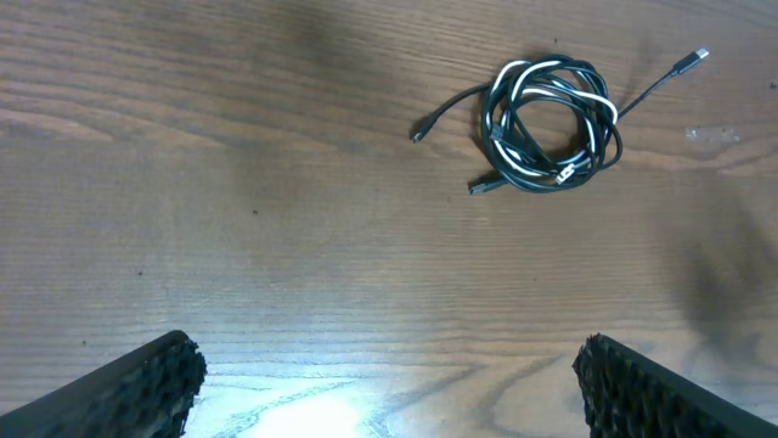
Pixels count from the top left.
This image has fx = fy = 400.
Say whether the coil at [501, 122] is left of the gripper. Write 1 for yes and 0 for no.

0

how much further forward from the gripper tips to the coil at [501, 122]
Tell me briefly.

Approximately 27.0cm.

